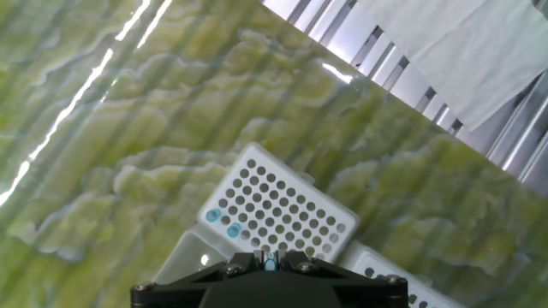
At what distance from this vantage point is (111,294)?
0.370 meters

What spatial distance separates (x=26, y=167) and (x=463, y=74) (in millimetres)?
439

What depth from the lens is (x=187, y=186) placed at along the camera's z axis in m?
0.369

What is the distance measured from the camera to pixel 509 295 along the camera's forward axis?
1.228 feet

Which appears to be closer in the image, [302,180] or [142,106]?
[302,180]

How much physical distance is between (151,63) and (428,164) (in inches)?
11.46

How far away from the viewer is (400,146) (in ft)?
1.218

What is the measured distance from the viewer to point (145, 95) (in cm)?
36.9

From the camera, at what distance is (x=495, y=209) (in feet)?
1.225

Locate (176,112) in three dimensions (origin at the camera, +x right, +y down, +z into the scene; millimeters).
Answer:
(-97, -56, 369)

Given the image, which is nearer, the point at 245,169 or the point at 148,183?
the point at 245,169

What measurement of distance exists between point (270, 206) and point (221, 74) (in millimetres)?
144

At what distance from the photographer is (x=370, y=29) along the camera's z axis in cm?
37.2

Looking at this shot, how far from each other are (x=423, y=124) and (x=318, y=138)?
0.106 meters

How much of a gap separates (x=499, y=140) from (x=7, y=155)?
0.485 meters

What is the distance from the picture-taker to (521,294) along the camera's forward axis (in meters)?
0.375

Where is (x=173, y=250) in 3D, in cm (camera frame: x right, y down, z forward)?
(-9.9, 7.9, 36.9)

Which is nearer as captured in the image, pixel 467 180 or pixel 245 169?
pixel 245 169

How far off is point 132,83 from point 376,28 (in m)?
0.248

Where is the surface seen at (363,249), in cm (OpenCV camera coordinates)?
(7.7, 7.0, 32.9)

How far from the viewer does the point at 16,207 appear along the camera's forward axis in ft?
1.210
